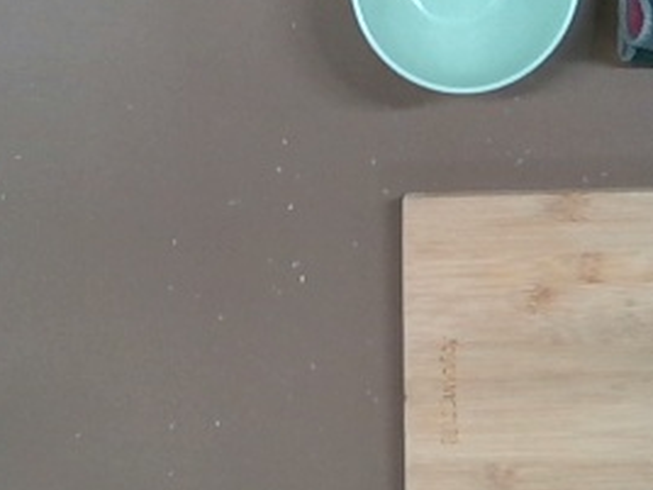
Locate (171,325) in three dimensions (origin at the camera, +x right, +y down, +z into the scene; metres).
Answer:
(-0.096, 0.049, 0.589)

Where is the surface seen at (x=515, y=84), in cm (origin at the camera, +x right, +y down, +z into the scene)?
(11.1, -9.5, 55.1)

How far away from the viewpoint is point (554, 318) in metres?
0.567

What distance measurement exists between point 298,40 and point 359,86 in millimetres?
45

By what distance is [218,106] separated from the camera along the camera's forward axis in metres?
0.559

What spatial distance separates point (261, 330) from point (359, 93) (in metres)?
0.157

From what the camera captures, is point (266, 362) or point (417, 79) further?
point (266, 362)

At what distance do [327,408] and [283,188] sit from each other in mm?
142

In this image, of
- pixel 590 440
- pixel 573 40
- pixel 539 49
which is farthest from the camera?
pixel 590 440

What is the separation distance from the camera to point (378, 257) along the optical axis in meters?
0.576

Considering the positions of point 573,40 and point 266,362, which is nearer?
point 573,40

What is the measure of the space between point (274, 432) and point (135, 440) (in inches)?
3.51

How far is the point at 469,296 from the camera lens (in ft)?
1.856

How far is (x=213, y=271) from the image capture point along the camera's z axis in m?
0.581

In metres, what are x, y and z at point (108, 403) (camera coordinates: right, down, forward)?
(-0.138, 0.100, 0.602)

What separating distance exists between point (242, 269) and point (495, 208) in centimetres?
15.7

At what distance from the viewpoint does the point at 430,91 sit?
553 millimetres

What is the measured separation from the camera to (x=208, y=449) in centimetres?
60.7

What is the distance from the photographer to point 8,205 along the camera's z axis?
0.575 meters

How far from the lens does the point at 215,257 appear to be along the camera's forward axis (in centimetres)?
57.9

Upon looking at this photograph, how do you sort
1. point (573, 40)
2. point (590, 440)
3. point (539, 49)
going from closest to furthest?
point (539, 49) < point (573, 40) < point (590, 440)

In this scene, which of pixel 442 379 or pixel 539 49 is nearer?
pixel 539 49

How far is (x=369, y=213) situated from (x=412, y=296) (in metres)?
0.056
